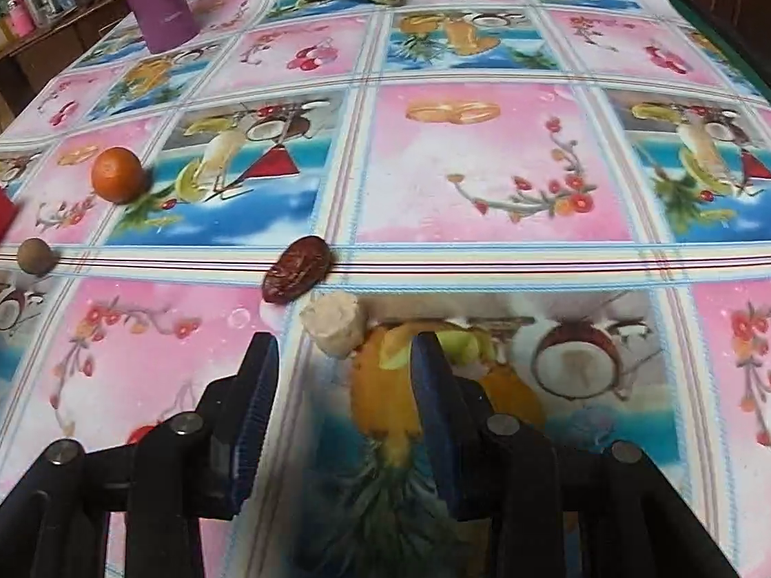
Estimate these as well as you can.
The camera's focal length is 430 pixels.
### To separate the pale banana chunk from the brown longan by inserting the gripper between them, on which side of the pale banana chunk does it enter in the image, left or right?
left

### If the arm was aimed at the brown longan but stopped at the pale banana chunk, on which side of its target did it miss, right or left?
right

